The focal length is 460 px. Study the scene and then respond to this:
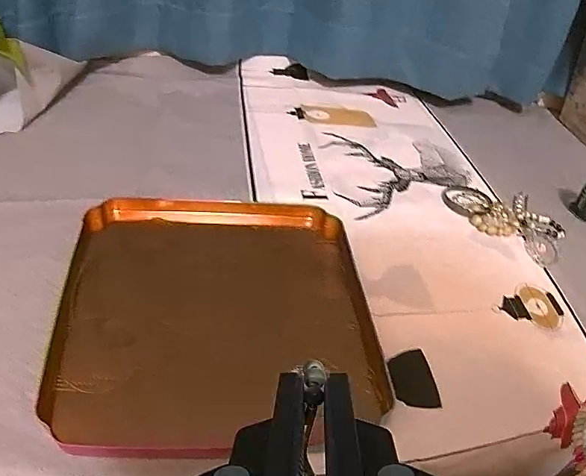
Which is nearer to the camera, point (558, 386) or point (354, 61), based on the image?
point (558, 386)

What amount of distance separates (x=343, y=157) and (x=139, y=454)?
0.438 meters

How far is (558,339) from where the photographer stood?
0.393 metres

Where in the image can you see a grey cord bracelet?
(313,375)

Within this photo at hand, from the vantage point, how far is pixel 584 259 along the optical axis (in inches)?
19.89

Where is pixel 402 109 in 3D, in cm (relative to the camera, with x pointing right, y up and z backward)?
(18.4, 22.1, -74.7)

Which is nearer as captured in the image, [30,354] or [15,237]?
[30,354]

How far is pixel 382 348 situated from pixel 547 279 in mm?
240

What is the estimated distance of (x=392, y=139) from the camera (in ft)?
2.143

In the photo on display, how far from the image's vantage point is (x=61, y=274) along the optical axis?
0.377 metres

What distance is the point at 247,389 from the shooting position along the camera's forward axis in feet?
1.053

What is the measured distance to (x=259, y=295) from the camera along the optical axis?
1.280 ft

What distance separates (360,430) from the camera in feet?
0.308

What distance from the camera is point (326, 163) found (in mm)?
572

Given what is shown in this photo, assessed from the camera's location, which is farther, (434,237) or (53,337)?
(434,237)

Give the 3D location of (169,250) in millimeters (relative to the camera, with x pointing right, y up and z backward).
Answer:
(-115, -11, -418)

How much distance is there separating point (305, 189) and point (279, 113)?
197 millimetres

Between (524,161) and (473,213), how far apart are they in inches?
9.43

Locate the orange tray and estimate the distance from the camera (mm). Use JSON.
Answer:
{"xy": [210, 314], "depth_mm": 368}
